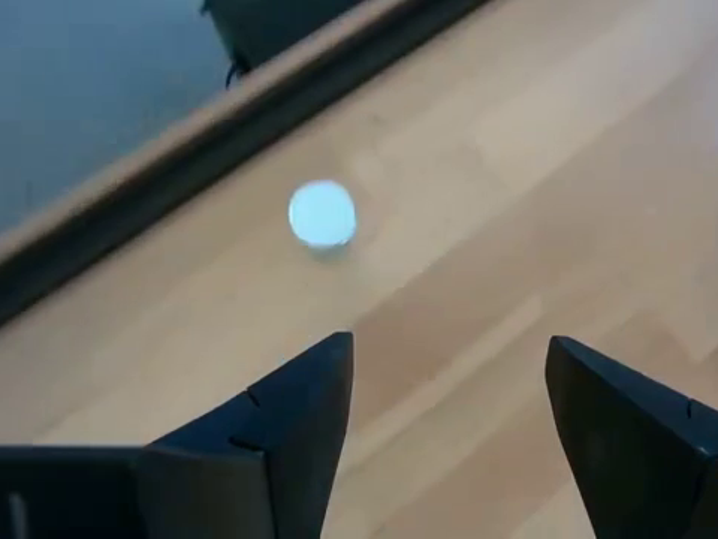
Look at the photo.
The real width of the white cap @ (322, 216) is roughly 1.0 inches.
